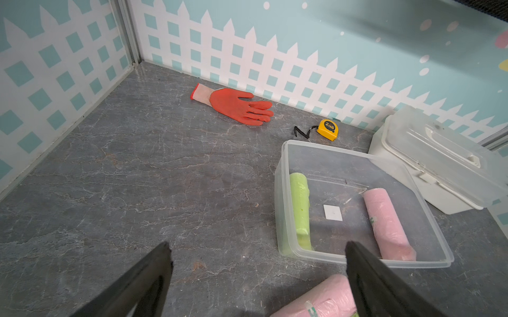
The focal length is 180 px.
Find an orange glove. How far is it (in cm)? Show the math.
Pixel: (249, 112)
Edges: (197, 85), (270, 119)
Apparent span = sqrt((270 - 197)**2 + (119 - 85)**2) = 81 px
True span ~ 22.5 cm
Distance from the camera = focal length * true span / apparent span = 180 * 22.5 / 81 = 50.0 cm
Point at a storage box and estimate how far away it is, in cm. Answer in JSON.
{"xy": [341, 172], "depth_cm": 43.7}
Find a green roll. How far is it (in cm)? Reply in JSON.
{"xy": [299, 184], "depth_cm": 35.2}
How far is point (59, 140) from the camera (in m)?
0.335
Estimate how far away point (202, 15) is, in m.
0.459
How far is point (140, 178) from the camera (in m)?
0.333
